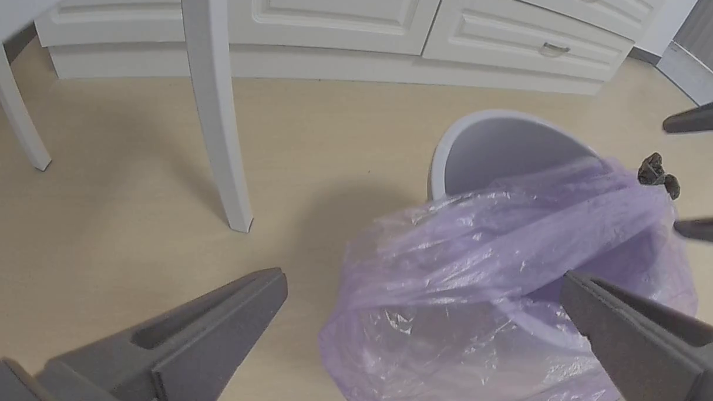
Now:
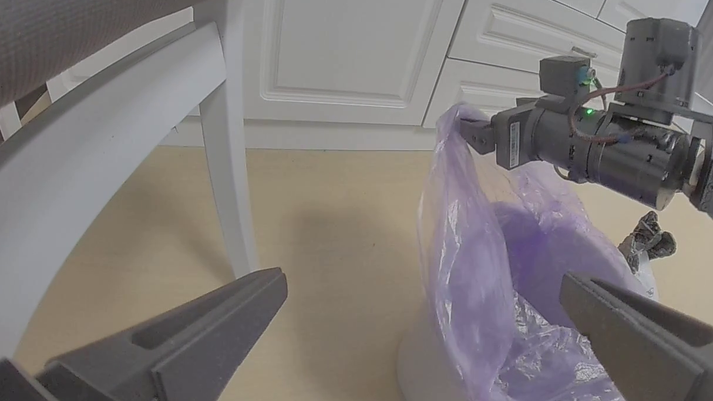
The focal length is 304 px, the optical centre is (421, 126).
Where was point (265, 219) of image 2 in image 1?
[255, 145]
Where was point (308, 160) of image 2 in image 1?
[302, 89]
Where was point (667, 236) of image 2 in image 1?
[671, 180]
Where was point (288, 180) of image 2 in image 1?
[280, 107]
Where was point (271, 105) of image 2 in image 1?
[262, 28]
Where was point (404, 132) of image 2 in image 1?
[402, 63]
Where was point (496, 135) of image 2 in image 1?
moved
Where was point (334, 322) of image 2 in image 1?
[325, 249]
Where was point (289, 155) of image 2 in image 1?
[282, 84]
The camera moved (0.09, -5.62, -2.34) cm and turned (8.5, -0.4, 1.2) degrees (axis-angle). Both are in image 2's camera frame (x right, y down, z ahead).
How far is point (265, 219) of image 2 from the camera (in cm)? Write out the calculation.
In image 1: (255, 145)
Lens distortion: too large to triangulate
Depth ≈ 48.2 cm
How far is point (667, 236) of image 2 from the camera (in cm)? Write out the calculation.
In image 1: (671, 180)
Lens distortion: too large to triangulate
Depth ≈ 49.8 cm
